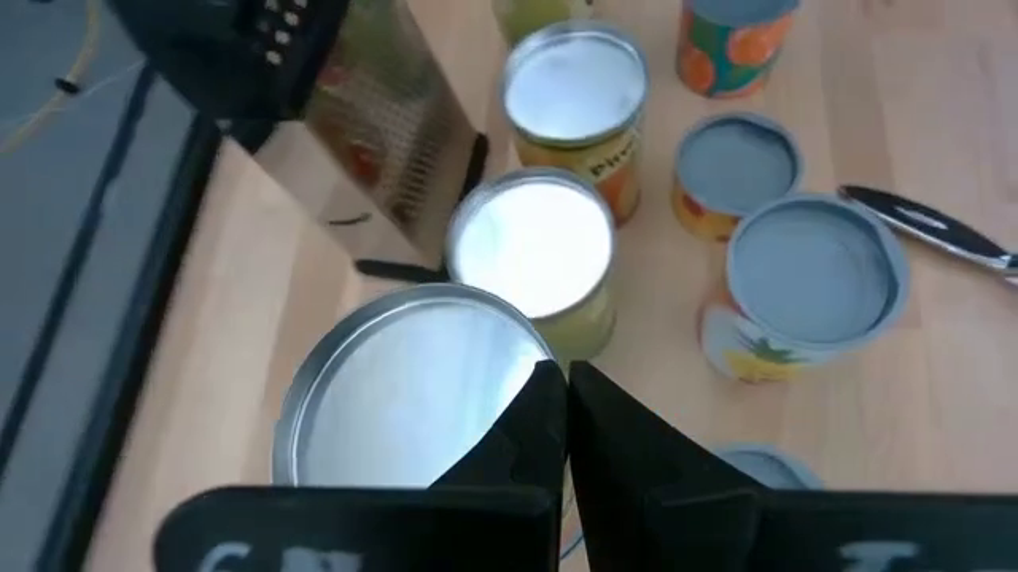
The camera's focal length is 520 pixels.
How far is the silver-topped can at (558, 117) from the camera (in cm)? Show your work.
Actual size ≈ 5.9 cm
Opposite edges: (507, 113), (640, 125)
Size in pixels = √((640 - 507)² + (125 - 113)²) = 134 px
Distance = focal length · actual size / size in pixels = 520 · 5.9 / 134 = 22.9 cm
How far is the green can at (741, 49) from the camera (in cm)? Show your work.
Actual size ≈ 5.7 cm
Opposite edges: (678, 49), (780, 49)
Size in pixels = 780 - 678 = 102 px
Distance = focal length · actual size / size in pixels = 520 · 5.7 / 102 = 29.1 cm
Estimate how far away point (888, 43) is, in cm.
36.9
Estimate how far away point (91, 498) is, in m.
0.349
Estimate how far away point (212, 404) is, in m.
0.366
